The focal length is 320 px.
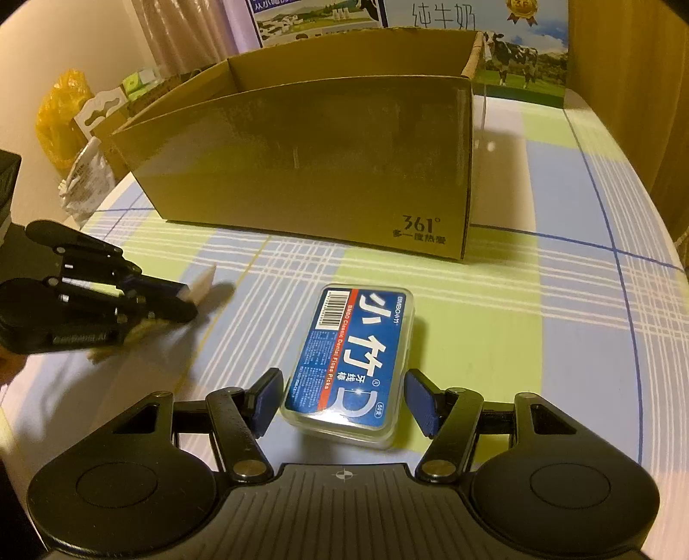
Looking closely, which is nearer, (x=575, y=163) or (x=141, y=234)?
(x=575, y=163)

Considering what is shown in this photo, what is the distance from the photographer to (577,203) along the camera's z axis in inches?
9.16

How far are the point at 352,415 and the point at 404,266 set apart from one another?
5.25 inches

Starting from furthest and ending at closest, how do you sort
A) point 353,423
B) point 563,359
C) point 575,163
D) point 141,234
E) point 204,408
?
point 141,234
point 575,163
point 563,359
point 353,423
point 204,408

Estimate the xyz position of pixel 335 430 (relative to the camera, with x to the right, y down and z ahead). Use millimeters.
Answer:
(-3, 55, 123)

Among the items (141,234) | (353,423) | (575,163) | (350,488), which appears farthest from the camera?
(141,234)

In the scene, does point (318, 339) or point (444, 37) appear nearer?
point (318, 339)

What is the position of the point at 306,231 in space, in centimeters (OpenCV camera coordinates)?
(-2.9, -5.3, 25.6)

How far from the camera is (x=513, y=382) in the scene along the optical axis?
0.529ft

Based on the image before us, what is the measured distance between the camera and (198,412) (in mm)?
84

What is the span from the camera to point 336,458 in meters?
0.16

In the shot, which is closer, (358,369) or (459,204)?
(358,369)

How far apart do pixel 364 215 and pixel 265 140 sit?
8.6cm

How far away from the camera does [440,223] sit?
0.20m

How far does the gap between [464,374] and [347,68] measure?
354 millimetres

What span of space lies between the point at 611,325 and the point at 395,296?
162mm

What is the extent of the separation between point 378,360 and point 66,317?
184 mm

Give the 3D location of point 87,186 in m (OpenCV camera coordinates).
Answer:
(-0.962, -0.412, 0.880)

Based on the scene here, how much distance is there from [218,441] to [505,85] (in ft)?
1.79

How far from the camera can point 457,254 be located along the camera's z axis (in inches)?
8.45

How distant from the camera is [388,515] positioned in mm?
44

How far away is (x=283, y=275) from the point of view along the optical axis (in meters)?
0.24

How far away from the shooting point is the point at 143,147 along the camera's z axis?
240mm
